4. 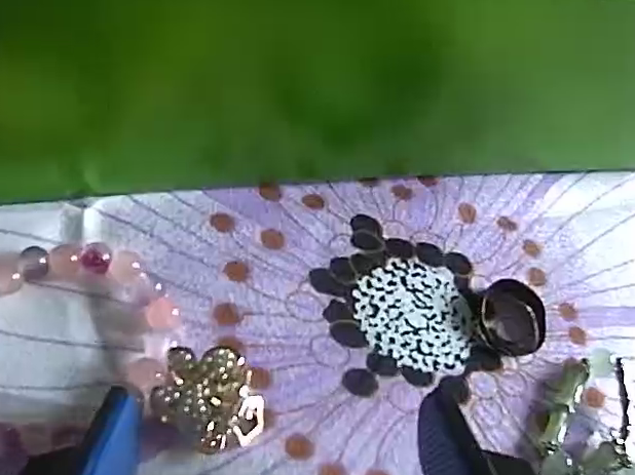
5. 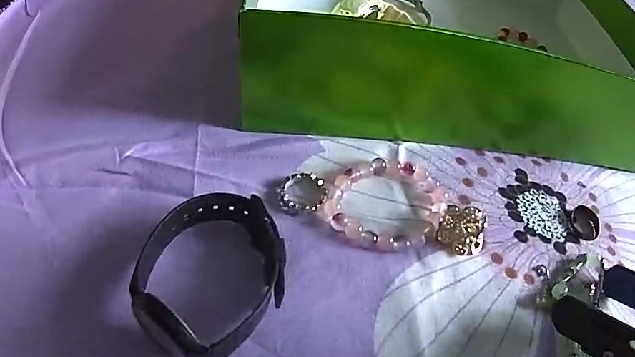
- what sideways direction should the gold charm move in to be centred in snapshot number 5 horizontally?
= left
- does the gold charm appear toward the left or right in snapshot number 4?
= left
